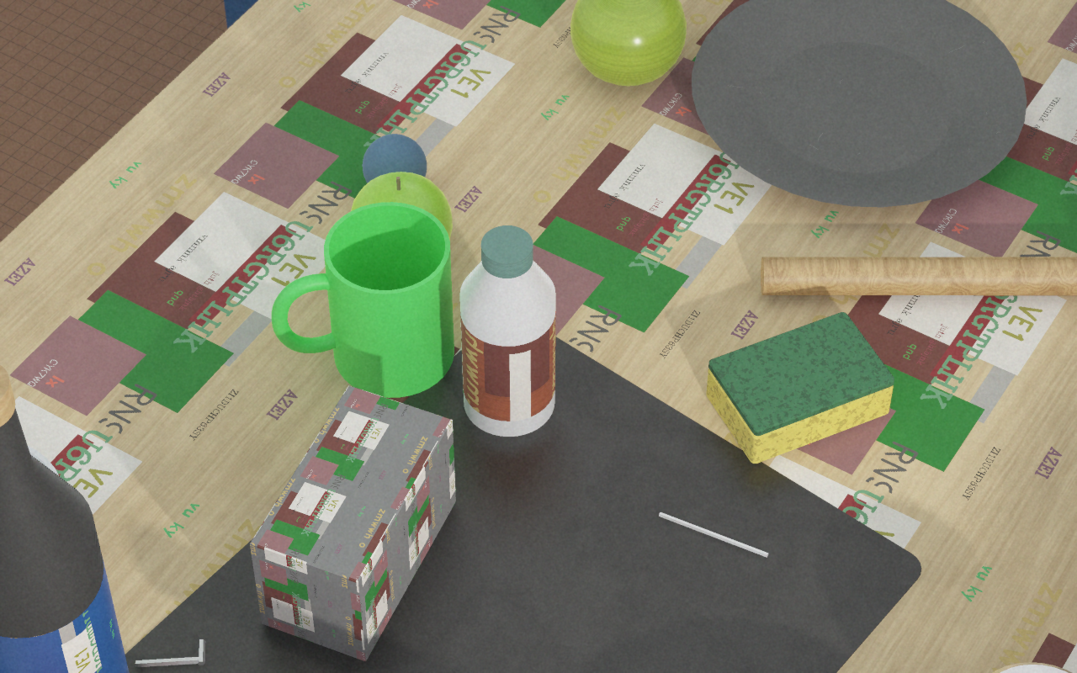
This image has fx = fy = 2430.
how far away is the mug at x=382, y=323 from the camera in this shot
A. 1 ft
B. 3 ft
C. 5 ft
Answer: C. 5 ft
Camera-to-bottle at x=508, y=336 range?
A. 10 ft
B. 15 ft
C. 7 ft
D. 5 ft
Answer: D. 5 ft
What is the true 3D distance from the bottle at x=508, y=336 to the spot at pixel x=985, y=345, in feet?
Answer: 1 ft
